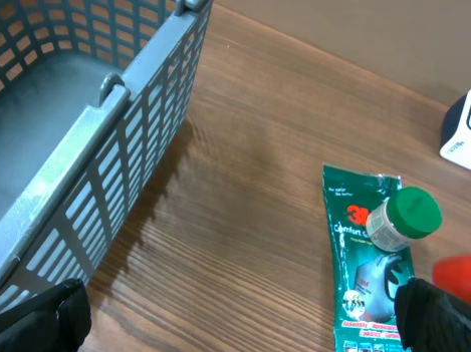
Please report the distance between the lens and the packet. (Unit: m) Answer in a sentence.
The packet has a depth from the camera of 0.449m.

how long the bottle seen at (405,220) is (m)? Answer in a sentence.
The longest visible dimension of the bottle seen at (405,220) is 0.098m.

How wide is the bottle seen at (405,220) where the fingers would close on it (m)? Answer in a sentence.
A gripper closing on the bottle seen at (405,220) needs an opening of about 0.063m.

